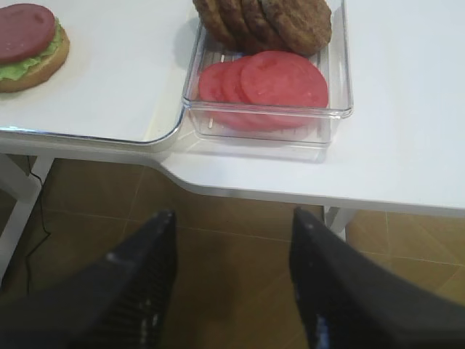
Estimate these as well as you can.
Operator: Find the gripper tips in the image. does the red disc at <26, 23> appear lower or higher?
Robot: higher
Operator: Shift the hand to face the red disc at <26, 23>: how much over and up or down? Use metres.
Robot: left by 0.206; up by 0.067
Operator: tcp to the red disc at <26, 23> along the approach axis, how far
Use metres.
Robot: 0.280
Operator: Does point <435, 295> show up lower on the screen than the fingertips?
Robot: yes
